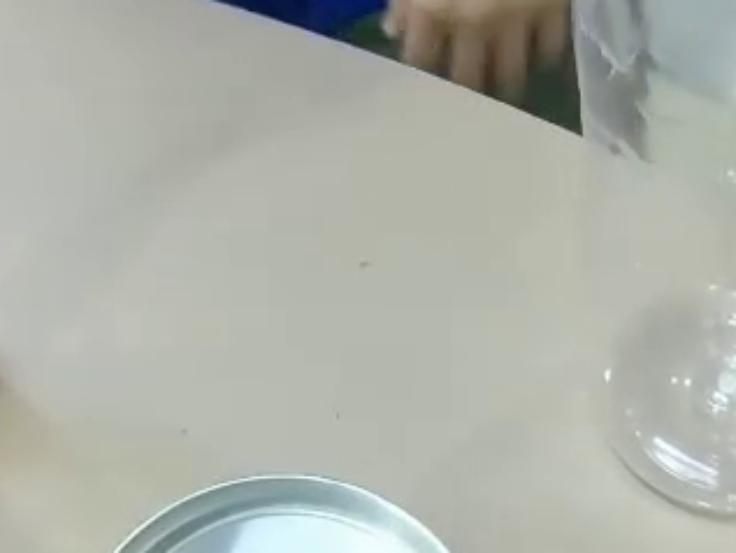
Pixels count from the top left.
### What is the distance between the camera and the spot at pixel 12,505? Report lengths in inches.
10.4

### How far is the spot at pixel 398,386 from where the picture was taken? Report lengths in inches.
10.4

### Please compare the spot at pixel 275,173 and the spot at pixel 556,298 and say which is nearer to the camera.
spot at pixel 556,298

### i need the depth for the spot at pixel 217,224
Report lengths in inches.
13.1

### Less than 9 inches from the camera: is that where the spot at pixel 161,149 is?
No.

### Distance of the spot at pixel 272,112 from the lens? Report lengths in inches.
14.7

